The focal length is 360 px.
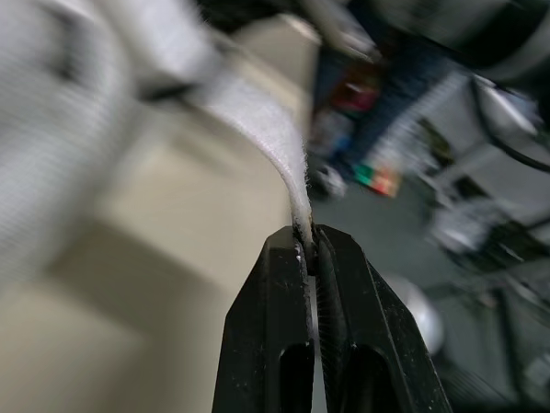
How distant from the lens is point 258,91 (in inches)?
3.47

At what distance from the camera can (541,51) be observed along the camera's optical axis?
0.21m

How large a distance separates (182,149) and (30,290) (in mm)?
83

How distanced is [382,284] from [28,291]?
0.09m

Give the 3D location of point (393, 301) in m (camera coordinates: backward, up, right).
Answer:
(-0.071, -0.018, 0.023)

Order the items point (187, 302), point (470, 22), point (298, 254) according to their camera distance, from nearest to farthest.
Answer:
point (298, 254)
point (187, 302)
point (470, 22)

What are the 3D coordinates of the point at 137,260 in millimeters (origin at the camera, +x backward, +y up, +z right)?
(-123, -19, -47)

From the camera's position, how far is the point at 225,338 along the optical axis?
0.206 ft

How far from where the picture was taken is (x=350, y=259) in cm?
7.5

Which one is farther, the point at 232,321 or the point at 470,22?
the point at 470,22

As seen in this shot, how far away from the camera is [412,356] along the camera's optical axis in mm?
61

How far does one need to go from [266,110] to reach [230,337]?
0.05m

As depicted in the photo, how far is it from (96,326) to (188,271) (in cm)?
3.7

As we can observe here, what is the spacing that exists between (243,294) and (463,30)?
213 millimetres

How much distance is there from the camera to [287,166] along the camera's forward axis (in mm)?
84

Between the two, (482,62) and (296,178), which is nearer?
(296,178)

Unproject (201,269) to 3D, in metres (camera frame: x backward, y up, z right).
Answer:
(-0.138, -0.024, -0.028)

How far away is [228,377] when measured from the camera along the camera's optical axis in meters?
0.06

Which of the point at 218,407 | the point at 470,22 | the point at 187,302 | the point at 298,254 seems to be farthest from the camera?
the point at 470,22

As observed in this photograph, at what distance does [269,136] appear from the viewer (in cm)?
8.4

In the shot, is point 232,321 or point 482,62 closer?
point 232,321

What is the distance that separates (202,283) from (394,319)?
84 mm

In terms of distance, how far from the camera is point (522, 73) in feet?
0.73
